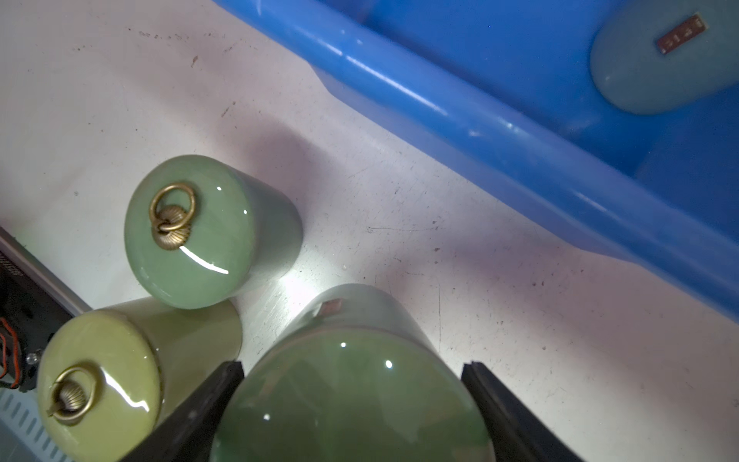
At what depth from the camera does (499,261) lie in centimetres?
20.2

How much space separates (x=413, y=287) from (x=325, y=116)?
152 millimetres

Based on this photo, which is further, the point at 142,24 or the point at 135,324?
the point at 142,24

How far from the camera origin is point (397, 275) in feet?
0.69

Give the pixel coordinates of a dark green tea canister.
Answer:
[351, 399]

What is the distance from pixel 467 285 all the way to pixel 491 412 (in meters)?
0.13

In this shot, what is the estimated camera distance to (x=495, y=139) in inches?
3.48

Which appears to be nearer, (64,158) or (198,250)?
(198,250)

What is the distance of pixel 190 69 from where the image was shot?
0.24 m

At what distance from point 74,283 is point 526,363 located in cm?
40.1

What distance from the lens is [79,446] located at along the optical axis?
13.2cm

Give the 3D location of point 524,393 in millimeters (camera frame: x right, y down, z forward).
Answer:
(127, 116, 197)

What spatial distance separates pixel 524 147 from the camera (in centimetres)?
8.6

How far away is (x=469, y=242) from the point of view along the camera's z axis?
0.674ft

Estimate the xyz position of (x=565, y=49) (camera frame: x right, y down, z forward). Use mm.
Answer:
(162, -132, 202)

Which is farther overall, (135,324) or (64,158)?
(64,158)

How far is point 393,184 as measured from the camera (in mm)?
213

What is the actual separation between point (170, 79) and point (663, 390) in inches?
18.23
